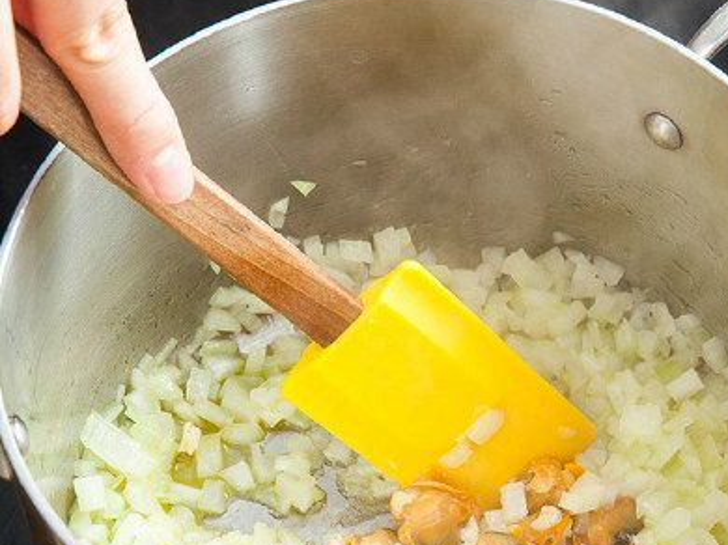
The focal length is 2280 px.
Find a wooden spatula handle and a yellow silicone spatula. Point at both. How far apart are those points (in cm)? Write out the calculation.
Wooden spatula handle: pixel (196, 211), depth ≈ 55.0 cm
Yellow silicone spatula: pixel (364, 344), depth ≈ 59.3 cm
Difference across the image ≈ 4.9 cm
Depth difference = 59.3 - 55.0 = 4.3 cm
Distance = √(difference across the image² + depth difference²) = √(4.9² + 4.3²) = 6.5 cm
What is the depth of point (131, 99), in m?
0.504
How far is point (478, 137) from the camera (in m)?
0.642
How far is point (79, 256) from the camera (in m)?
0.597
